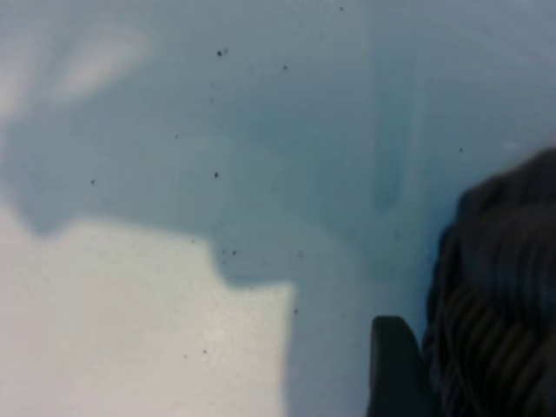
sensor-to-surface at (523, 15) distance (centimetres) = 11.8
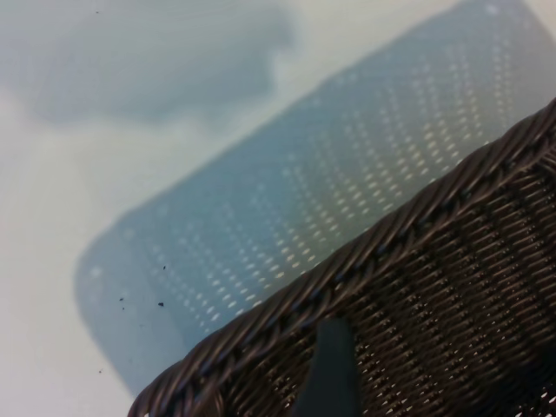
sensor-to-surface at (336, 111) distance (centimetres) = 24.9
